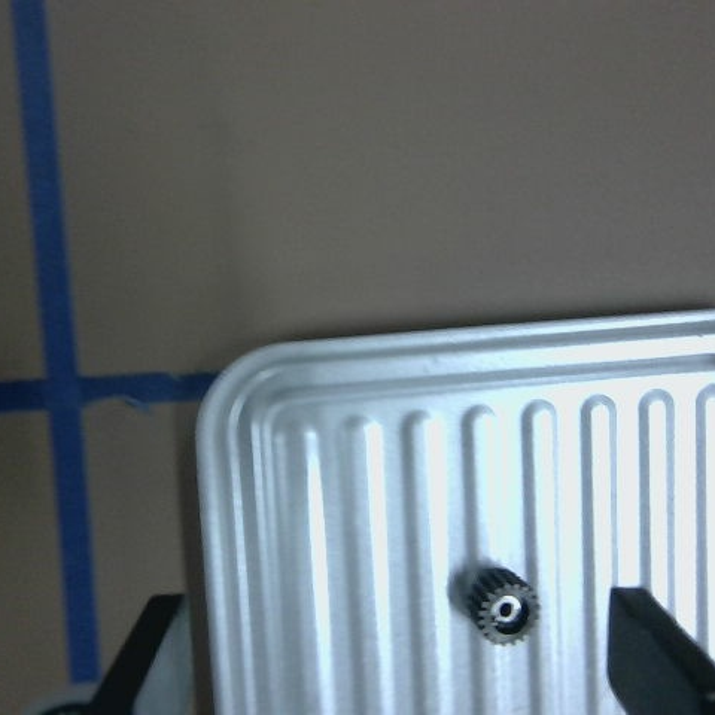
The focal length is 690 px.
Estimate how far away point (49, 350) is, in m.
0.214
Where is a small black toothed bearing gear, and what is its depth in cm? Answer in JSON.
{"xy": [504, 602], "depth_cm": 22.5}
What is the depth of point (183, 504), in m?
0.222
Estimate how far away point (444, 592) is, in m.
0.230
